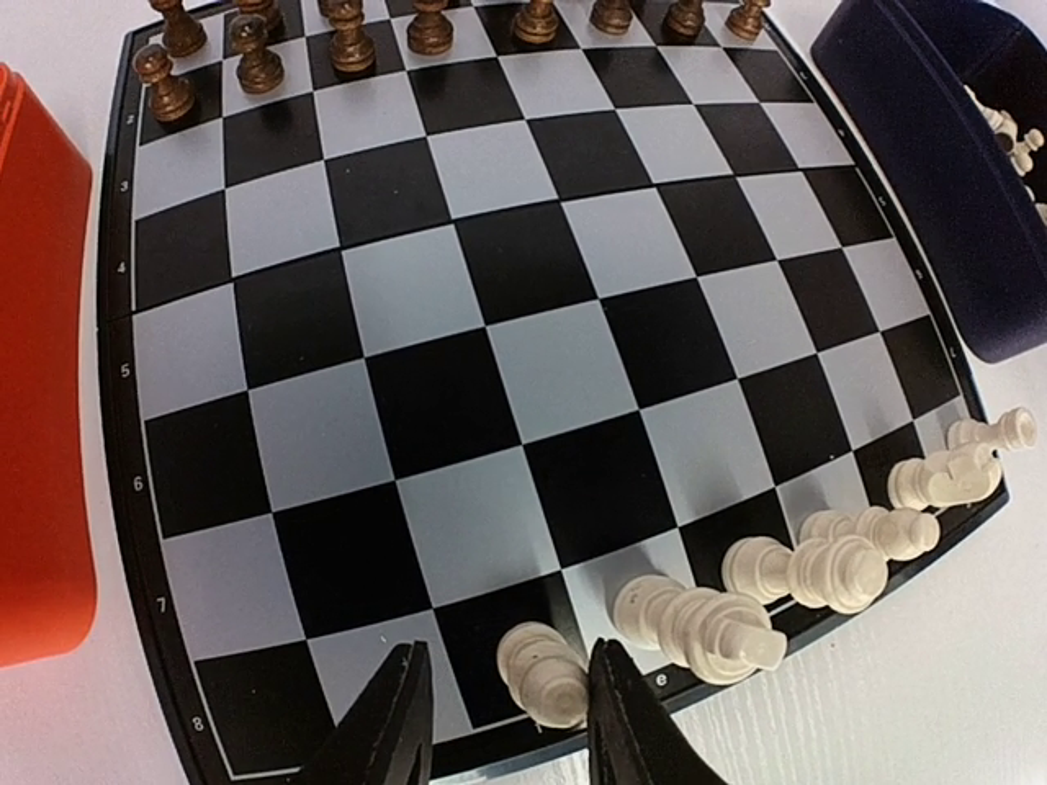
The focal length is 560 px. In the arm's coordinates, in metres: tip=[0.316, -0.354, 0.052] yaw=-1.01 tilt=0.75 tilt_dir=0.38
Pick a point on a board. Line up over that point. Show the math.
Board: at (493, 327)
Going straight down, the gripper lands at: (506, 671)
Gap right in the picture ~ 0.001 m
Gap up in the picture ~ 0.079 m
Picture right, in the arm's axes = (cos(yaw), sin(yaw)) = (cos(-1.01), sin(-1.01)) = (0.532, -0.847)
Picture up, in the arm's axes = (-sin(yaw), cos(yaw)) = (0.847, 0.532)
Move = gap right * picture right + gap up * picture up = 0.001 * (0.532, -0.847) + 0.079 * (0.847, 0.532) = (0.067, 0.041) m
Target = tip + move = (0.316, -0.354) + (0.067, 0.041) = (0.383, -0.313) m
Length of the move = sqrt(0.067**2 + 0.041**2) = 0.079 m
Lined up to begin with (within 0.02 m)? 0.079 >= 0.02, so no
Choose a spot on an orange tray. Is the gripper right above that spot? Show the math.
Orange tray: at (44, 179)
Going straight down, the gripper lands at: (506, 671)
Gap right in the picture ~ -0.147 m
Gap up in the picture ~ 0.124 m
Picture right, in the arm's axes = (cos(yaw), sin(yaw)) = (cos(-1.01), sin(-1.01)) = (0.532, -0.847)
Picture up, in the arm's axes = (-sin(yaw), cos(yaw)) = (0.847, 0.532)
Move = gap right * picture right + gap up * picture up = -0.147 * (0.532, -0.847) + 0.124 * (0.847, 0.532) = (0.027, 0.190) m
Target = tip + move = (0.316, -0.354) + (0.027, 0.190) = (0.343, -0.164) m
Length of the move = sqrt(0.027**2 + 0.190**2) = 0.192 m
Lined up (within 0.02 m)? 0.192 >= 0.02, so no
